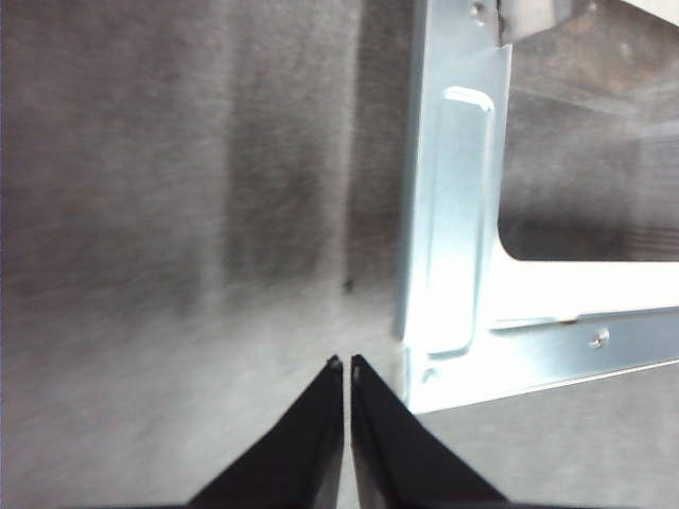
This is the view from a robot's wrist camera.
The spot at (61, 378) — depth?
Depth: 12.4 cm.

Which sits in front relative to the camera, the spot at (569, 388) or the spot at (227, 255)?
The spot at (227, 255) is closer to the camera.

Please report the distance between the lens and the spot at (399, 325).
Depth: 12.8 cm.

